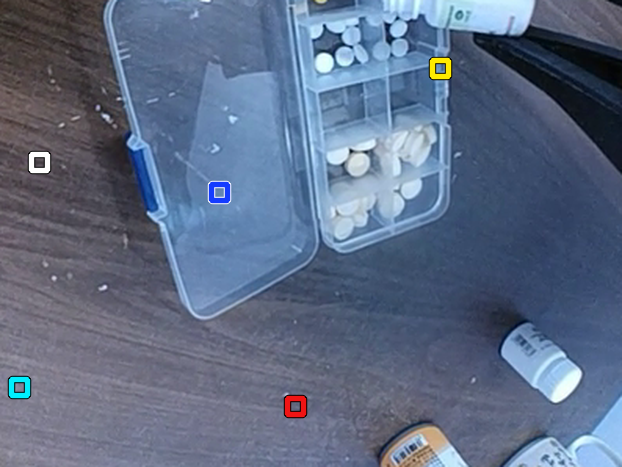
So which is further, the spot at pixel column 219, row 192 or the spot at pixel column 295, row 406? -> spot at pixel column 295, row 406
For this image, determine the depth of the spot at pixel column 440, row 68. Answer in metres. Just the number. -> 0.217
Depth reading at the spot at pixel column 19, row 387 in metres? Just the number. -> 0.221
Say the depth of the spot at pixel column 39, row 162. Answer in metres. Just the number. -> 0.178
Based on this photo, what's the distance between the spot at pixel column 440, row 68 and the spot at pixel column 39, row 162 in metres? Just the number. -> 0.168
